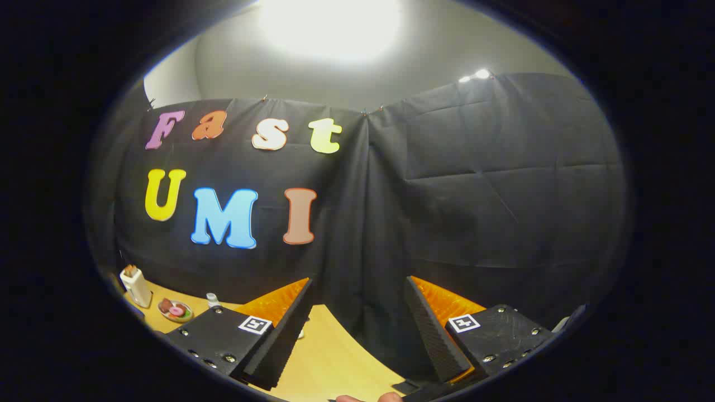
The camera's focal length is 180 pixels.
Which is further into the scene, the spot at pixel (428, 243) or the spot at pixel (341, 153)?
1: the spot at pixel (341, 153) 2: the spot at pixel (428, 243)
1
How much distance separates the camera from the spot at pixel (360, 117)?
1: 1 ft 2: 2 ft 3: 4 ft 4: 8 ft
3
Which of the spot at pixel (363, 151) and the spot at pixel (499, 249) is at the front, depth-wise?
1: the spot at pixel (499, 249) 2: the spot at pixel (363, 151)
1
